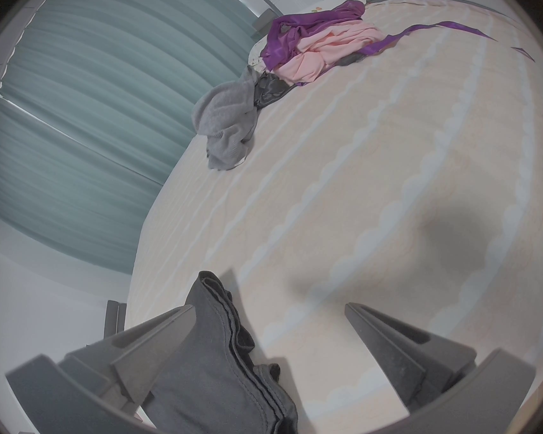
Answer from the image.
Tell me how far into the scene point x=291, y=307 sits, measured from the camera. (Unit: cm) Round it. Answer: 13 centimetres.
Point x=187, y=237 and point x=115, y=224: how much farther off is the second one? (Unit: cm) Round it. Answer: 106 centimetres.
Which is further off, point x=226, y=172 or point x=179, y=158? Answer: Point x=179, y=158.
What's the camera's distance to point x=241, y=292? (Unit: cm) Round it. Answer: 17 centimetres.
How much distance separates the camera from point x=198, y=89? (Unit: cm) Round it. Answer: 106 centimetres.
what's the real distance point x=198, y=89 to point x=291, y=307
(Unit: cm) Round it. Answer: 155 centimetres.
